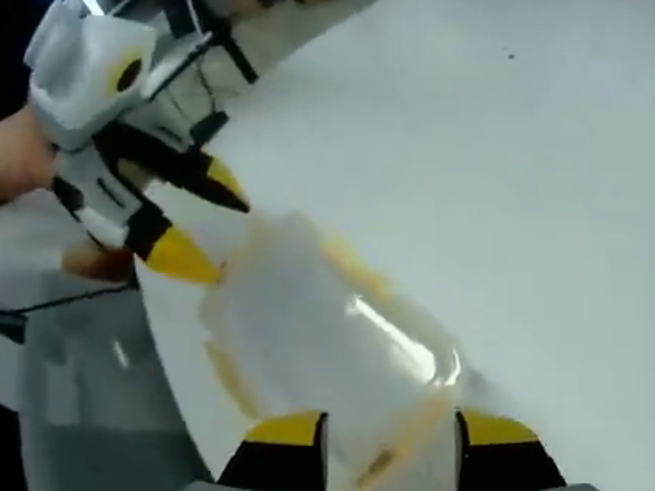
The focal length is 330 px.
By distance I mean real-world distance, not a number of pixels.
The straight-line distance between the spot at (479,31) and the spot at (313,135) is 33.3 centimeters.
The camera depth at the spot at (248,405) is 26.0 centimeters.
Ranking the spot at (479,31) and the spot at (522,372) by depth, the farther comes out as the spot at (479,31).
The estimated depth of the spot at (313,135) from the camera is 42.2 centimeters.
